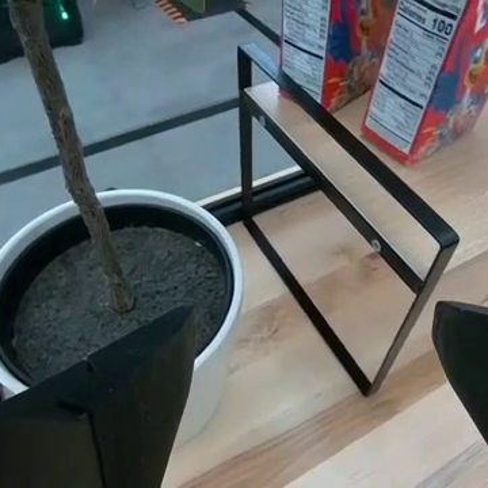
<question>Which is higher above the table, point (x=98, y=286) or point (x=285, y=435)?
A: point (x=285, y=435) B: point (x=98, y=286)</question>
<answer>B</answer>
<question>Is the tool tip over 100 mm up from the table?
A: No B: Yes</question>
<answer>B</answer>
